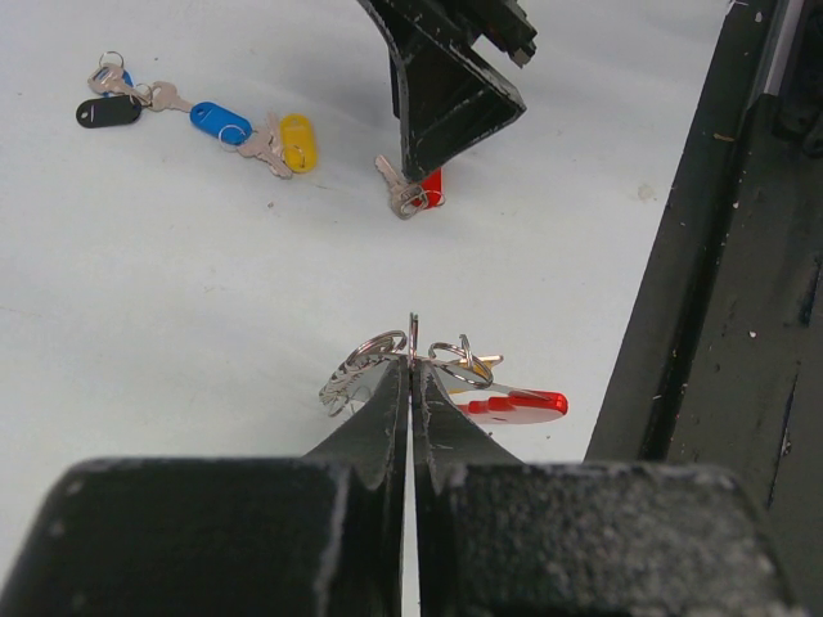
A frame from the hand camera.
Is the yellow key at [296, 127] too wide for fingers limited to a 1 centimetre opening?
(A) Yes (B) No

(A)

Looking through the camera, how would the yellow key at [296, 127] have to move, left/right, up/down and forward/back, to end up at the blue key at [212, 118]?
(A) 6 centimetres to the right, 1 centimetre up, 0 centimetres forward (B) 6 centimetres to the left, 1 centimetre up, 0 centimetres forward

(B)

